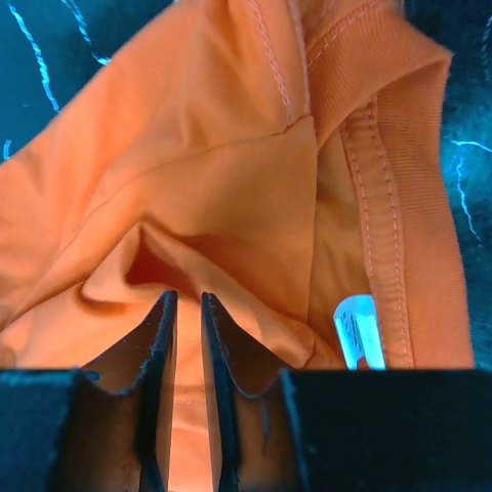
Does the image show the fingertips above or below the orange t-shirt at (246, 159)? Below
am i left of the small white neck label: Yes
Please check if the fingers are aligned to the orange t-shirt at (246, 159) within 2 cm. No
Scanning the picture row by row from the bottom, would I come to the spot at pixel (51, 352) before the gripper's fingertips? Yes
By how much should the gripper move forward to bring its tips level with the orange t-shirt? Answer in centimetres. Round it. 2 cm
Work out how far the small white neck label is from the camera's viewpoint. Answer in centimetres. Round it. 14 cm
